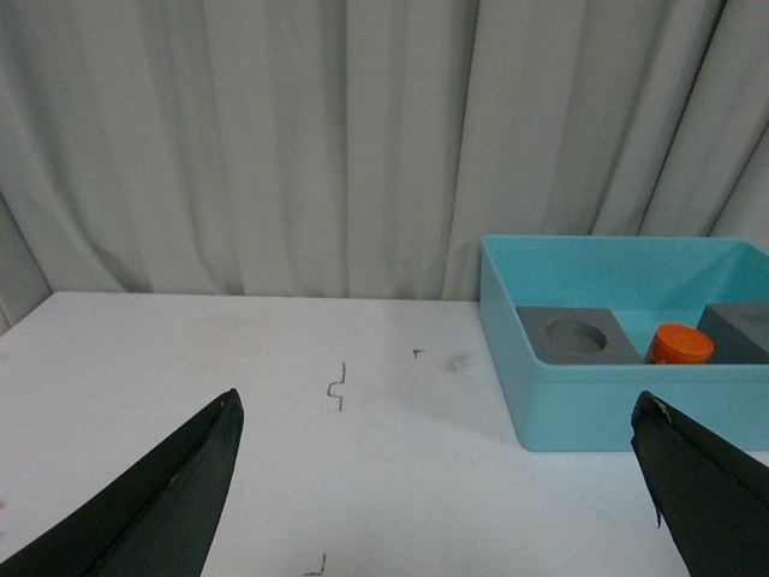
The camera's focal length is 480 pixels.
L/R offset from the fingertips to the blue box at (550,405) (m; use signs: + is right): +0.124
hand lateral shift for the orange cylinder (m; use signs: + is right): +0.247
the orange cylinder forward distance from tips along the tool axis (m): 0.261
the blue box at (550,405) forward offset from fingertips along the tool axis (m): 0.208
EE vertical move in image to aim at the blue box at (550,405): down
